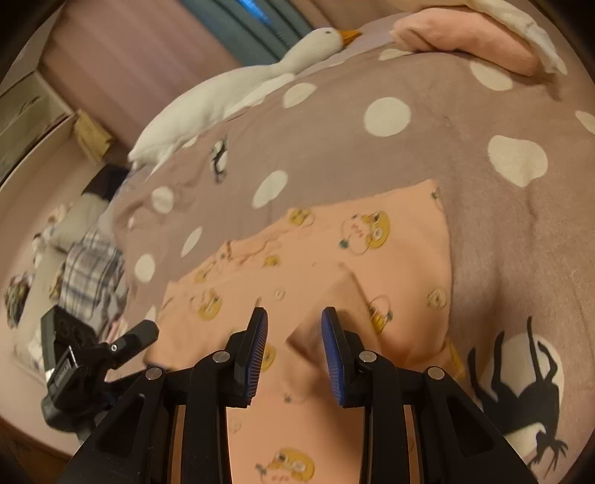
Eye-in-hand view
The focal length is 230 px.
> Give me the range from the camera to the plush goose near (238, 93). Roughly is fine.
49cm.
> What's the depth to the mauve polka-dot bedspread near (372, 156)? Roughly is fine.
23cm.
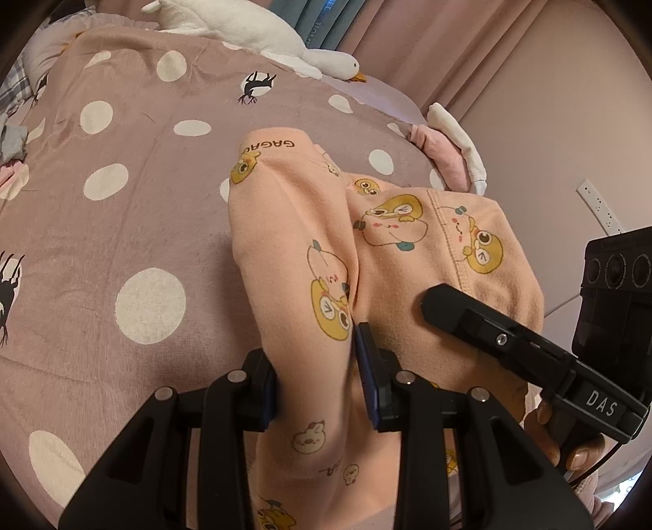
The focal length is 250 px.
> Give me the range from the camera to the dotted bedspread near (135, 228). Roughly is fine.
20cm.
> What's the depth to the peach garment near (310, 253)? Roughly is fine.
10cm.
